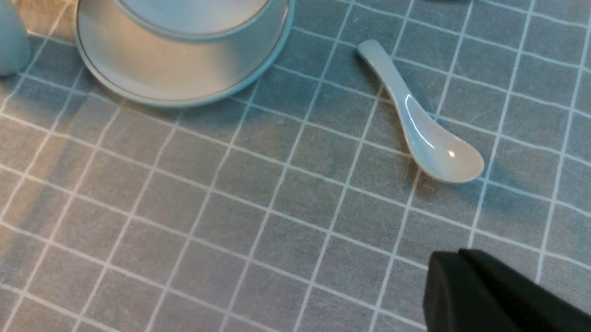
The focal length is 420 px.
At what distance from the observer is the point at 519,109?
0.34m

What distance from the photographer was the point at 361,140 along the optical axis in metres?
0.33

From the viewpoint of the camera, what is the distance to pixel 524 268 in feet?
0.98

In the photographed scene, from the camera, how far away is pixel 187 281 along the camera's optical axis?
0.30 metres

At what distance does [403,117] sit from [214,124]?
0.490 ft

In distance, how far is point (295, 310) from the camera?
0.29m

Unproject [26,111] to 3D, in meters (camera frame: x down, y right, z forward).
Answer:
(-0.051, -0.228, 0.346)

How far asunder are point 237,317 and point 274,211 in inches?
3.11

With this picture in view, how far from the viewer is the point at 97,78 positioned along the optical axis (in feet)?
1.16

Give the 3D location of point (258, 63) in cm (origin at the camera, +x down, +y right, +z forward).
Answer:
(-8.8, -3.6, 33.4)

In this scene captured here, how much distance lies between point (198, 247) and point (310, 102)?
144 millimetres

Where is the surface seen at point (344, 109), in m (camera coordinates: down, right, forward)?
(-0.052, 0.033, 0.338)

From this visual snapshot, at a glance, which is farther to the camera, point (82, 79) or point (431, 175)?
point (82, 79)

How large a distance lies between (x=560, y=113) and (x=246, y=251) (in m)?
0.27

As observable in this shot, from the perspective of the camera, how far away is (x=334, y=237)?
0.31m

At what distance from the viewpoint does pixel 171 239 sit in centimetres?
31.2

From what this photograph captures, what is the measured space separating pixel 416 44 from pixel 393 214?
148 millimetres

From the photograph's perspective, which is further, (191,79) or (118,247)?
(191,79)

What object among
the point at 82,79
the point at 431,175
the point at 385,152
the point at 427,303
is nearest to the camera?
the point at 427,303

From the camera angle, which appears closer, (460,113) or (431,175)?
(431,175)

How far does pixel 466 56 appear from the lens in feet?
1.15

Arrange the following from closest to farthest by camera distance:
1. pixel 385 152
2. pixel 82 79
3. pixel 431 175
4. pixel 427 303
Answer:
pixel 427 303, pixel 431 175, pixel 385 152, pixel 82 79

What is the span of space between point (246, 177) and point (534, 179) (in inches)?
8.60
